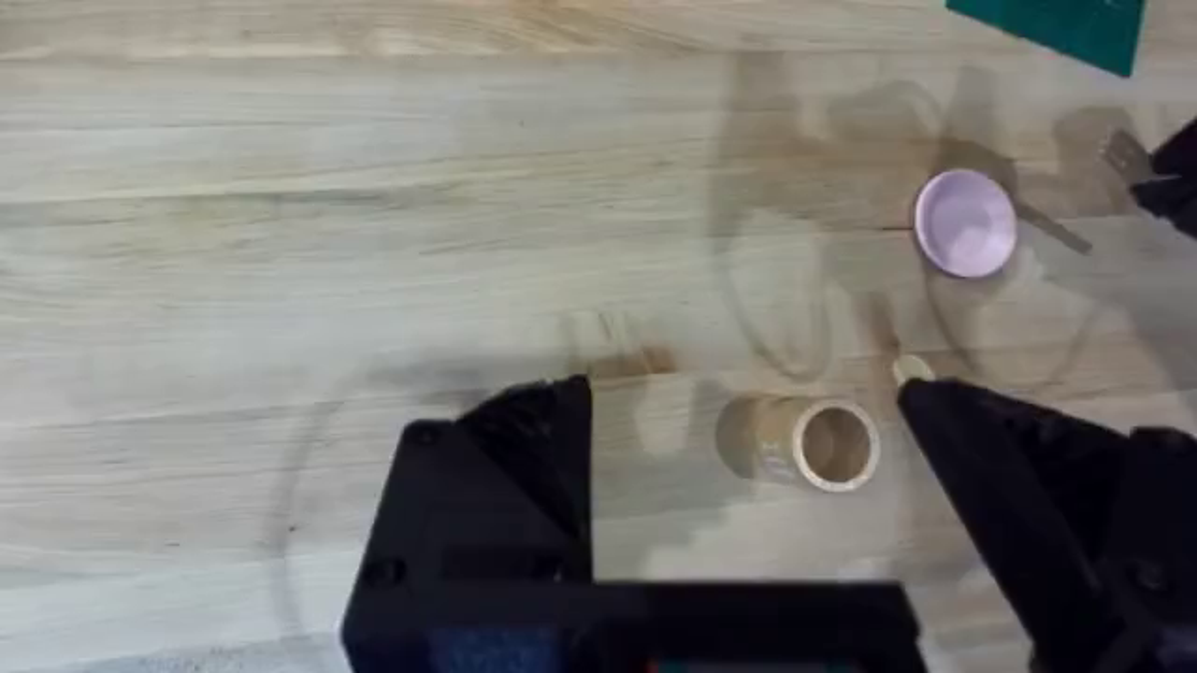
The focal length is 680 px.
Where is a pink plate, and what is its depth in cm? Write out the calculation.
Pixel: (966, 223)
Endpoints: (966, 171), (966, 277)
Size in the image = 277 - 171 = 106 px
Real size ≈ 7.9 cm
Distance from the camera = focal length · real size / size in the image = 680 · 7.9 / 106 = 50.7 cm
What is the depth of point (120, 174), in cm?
42.6
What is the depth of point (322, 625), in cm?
41.1
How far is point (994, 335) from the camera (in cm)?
49.7
